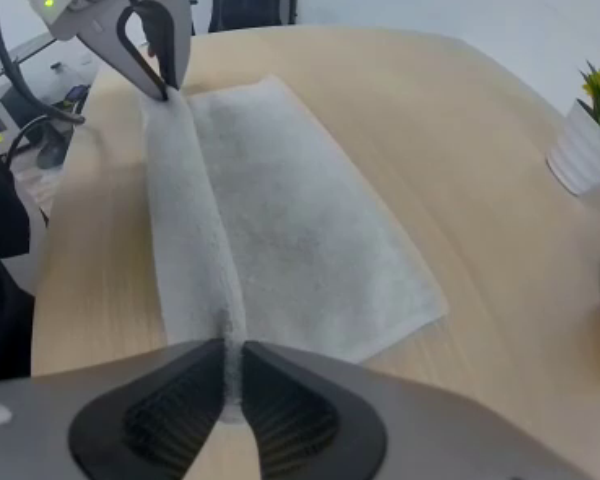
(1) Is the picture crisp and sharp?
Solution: No, it looks rather soft, with little fine detail.
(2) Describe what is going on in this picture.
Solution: Two grippers are holding a pale grey cloth by a raised fold on a light wooden table. One gripper is close to the camera and the other is at the far end of the fold. A plant in a white pot is at the right edge, and there are cables and dark items in the background on the left.
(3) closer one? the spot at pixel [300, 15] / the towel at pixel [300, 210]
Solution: The towel at pixel [300, 210].
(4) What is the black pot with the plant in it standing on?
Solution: The pot is white, and it's on the table.
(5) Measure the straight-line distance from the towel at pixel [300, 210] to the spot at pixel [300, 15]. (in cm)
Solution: 180.9 cm.
